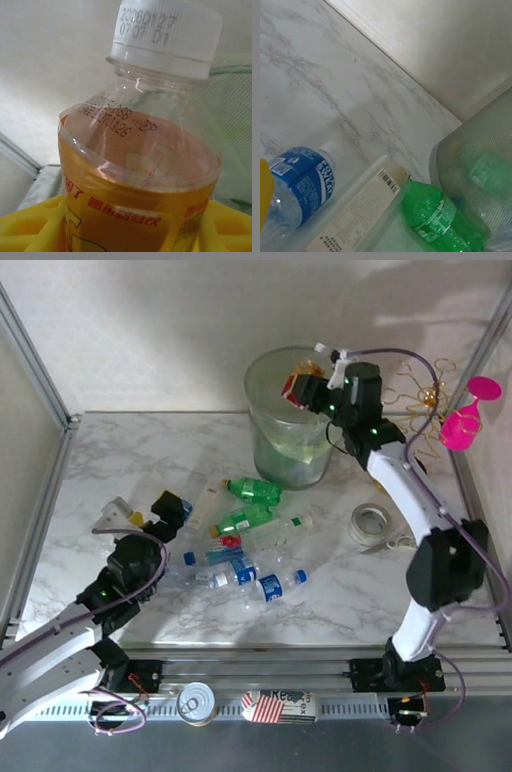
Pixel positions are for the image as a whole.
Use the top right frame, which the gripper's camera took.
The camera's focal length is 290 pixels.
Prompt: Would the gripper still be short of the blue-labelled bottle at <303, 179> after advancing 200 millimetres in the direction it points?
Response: no

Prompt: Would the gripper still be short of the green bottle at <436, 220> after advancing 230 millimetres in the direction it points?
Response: no

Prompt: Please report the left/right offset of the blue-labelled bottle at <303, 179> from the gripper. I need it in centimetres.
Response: 9.7 centimetres left

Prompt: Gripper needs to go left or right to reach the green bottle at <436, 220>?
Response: right

